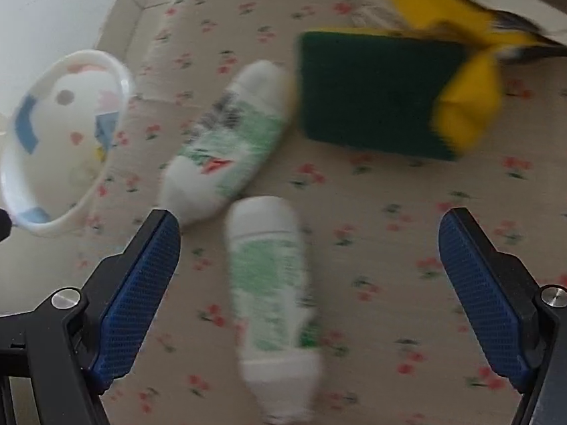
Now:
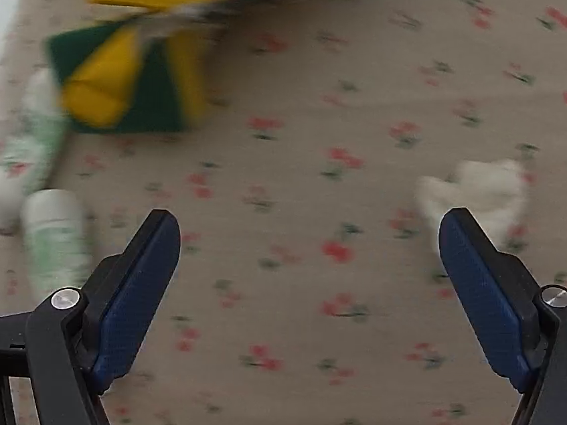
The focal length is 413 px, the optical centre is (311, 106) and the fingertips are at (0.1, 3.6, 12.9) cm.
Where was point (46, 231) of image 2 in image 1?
[267, 243]
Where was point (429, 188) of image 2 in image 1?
out of view
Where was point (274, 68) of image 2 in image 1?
[524, 114]
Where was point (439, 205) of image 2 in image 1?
out of view
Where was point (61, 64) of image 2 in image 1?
[309, 64]
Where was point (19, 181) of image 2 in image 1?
[213, 179]
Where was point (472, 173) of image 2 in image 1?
out of view
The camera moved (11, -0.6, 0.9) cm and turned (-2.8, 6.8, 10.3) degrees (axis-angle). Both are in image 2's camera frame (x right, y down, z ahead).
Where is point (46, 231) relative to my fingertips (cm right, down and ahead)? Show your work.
Same point in image 1: (267, 243)
Lens distortion: too large to triangulate
Depth ≈ 18.0 cm
Right of the camera ≈ -14.1 cm
Down from the camera ≈ 6.7 cm
From the fingertips = (right, down, depth) - fingertips = (-14.1, 6.7, 18.0) - (0.1, 3.6, 12.9) = (-14.2, 3.1, 5.1) cm
Between the fingers? no
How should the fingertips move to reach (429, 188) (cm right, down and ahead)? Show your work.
Same point in image 1: out of view, so can't triangulate
Depth ≈ 16.3 cm
Right of the camera ≈ 4.9 cm
Down from the camera ≈ 3.4 cm
From the fingertips = (right, down, depth) - fingertips = (4.9, 3.4, 16.3) - (0.1, 3.6, 12.9) = (4.8, -0.2, 3.4) cm
Between the fingers? no
